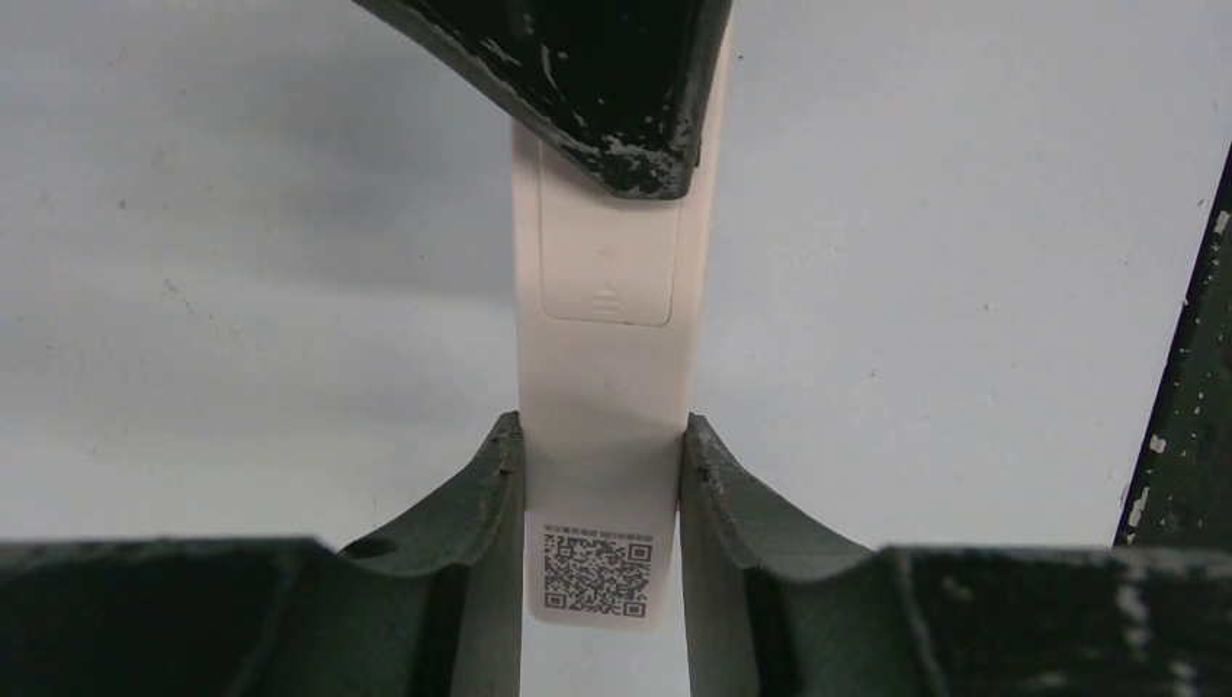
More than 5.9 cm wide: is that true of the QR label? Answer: nope
